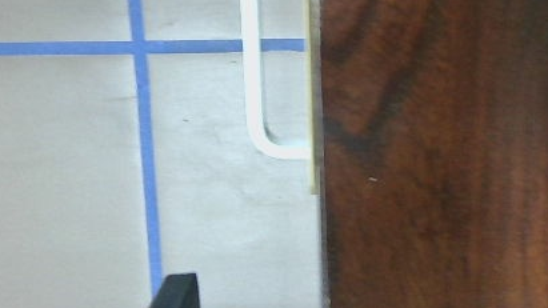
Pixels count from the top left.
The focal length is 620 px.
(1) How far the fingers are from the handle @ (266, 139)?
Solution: 6.5 inches
